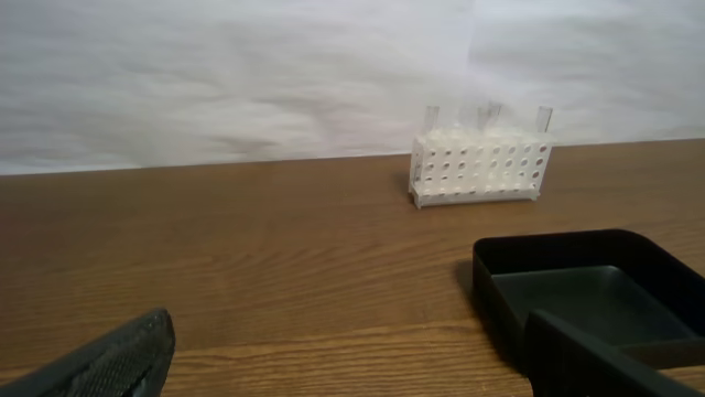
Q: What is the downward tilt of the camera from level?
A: 30 deg
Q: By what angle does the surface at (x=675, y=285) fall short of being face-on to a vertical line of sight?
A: 84 deg
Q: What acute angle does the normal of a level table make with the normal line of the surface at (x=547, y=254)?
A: 82 deg
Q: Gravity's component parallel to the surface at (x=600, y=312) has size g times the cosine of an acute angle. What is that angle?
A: 89 deg
